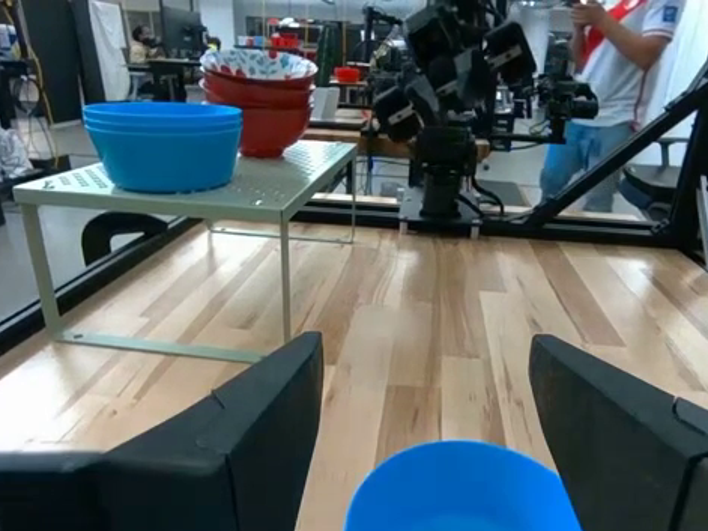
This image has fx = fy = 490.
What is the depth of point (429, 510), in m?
0.264
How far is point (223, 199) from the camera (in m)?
0.373
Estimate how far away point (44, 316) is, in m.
0.433
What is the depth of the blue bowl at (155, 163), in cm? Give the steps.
Real size ≈ 4.4 cm
Edge pixels: (164, 134), (164, 191)
Size in pixels = 191 - 134 = 57 px
Depth = focal length * real size / size in pixels = 490 * 4.4 / 57 = 37.8 cm
